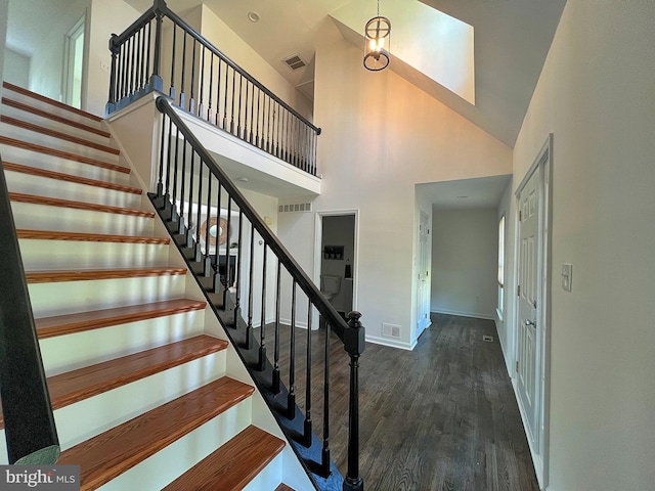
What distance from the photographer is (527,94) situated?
205cm

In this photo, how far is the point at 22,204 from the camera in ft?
4.98

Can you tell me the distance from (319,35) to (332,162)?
6.83 ft

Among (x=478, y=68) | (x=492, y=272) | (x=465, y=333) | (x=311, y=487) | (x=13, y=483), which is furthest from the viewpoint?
(x=492, y=272)

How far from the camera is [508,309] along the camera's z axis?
3.20 metres

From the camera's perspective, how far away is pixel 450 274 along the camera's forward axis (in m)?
5.94

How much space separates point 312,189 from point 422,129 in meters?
1.77

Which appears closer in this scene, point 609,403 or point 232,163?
point 609,403

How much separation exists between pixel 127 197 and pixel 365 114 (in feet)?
10.9

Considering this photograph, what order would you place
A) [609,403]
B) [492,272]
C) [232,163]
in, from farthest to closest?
[492,272]
[232,163]
[609,403]

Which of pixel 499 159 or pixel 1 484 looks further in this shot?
pixel 499 159

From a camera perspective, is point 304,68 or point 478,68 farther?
point 304,68

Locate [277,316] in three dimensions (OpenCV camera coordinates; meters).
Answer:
(-0.23, 0.33, 1.24)

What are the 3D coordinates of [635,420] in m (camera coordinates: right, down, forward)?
(0.82, 0.47, 0.72)

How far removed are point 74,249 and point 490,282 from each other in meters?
6.26

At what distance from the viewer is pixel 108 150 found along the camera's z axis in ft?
7.90

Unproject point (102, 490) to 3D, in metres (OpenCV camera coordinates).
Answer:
(-0.72, 0.79, 0.86)

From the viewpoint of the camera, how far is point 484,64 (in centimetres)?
207

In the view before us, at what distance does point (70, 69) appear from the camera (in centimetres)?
407

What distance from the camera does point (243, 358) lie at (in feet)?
4.66

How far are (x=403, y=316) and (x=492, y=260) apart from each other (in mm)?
3052

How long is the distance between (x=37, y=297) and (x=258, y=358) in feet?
3.45

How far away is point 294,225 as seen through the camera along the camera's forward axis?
469cm
